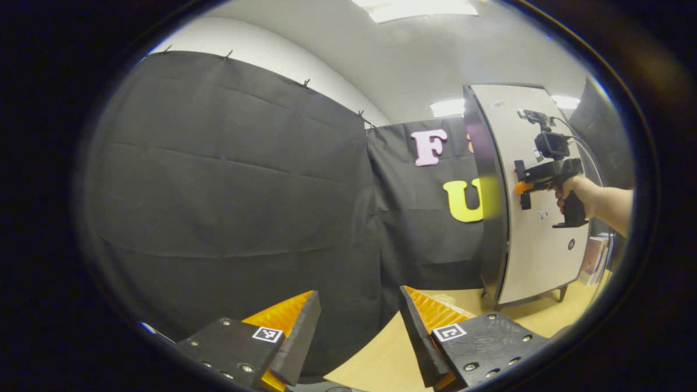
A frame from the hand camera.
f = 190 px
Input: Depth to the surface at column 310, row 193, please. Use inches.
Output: 35.1 in
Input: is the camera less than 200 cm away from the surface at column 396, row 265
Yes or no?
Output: yes
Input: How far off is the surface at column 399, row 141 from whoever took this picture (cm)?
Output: 142.4 cm
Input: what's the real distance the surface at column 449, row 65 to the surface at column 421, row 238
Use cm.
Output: 256.7 cm
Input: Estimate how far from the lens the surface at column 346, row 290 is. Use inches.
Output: 35.8 in
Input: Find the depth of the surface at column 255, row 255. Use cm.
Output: 59.9 cm
